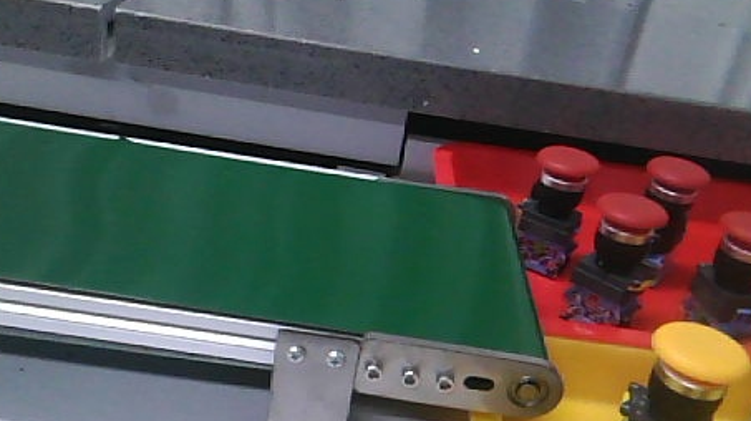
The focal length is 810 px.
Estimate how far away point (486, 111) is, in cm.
59.4
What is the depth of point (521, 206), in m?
0.516
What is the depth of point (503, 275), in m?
0.378
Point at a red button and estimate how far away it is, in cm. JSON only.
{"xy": [635, 214], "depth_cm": 43.5}
